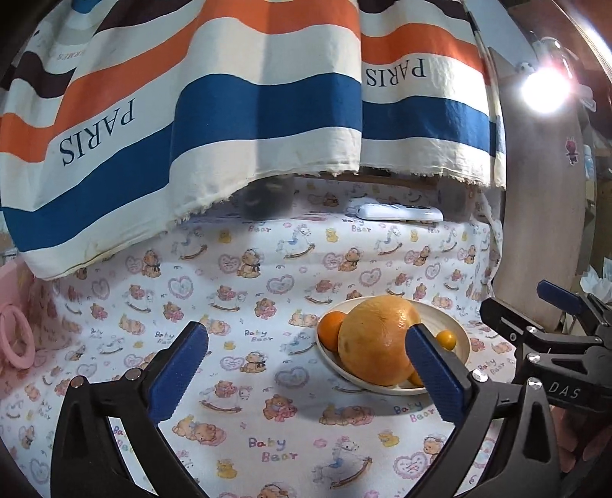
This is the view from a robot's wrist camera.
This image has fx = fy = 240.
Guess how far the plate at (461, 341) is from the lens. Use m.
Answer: 0.233
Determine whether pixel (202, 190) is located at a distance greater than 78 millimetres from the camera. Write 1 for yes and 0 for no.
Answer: 1
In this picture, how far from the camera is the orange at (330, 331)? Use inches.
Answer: 9.5
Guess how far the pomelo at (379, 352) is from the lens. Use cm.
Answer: 16.9
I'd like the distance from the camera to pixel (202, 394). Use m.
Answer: 0.187
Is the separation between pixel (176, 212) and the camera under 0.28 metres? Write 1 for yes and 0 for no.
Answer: 1
